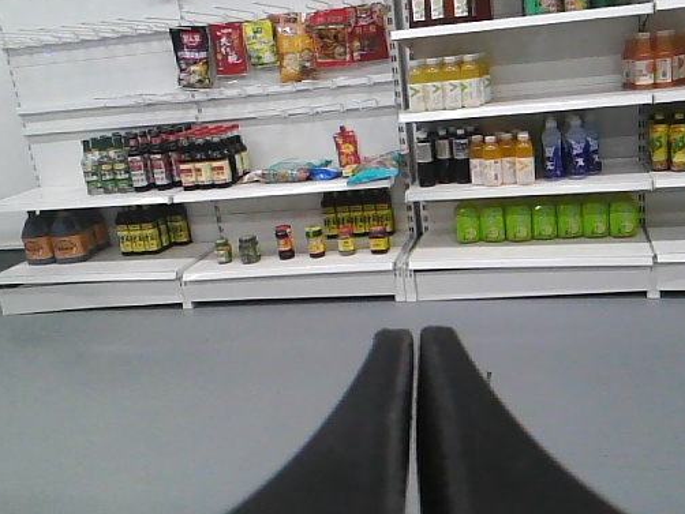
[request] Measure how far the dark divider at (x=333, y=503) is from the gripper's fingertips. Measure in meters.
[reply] 0.055 m.
